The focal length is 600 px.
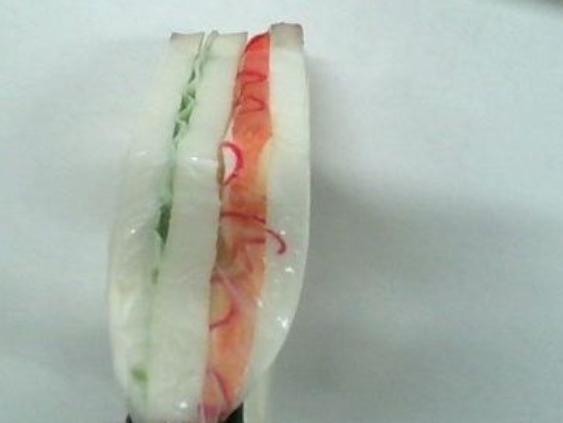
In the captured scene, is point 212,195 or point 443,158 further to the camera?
point 443,158

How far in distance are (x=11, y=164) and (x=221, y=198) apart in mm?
141

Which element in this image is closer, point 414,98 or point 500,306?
point 414,98

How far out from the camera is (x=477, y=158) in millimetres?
254

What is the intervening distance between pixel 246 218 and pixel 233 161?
0.017 meters

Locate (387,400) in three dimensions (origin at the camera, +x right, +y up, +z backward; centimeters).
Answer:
(4.8, -8.7, -27.9)

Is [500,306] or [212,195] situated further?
[500,306]

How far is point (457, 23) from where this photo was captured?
0.241m

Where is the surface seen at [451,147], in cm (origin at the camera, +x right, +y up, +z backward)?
(7.0, 2.7, -25.2)

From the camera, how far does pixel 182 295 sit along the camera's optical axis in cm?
13.6

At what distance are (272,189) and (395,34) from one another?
12.1 cm

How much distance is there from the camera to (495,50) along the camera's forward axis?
24.3 centimetres

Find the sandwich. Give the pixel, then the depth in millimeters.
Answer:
(213, 240), 143 millimeters

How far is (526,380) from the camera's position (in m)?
0.279

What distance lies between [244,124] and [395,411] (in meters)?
0.178

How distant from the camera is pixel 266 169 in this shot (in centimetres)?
15.3

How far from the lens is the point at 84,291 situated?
26.0cm

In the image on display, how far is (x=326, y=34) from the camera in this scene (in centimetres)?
23.9
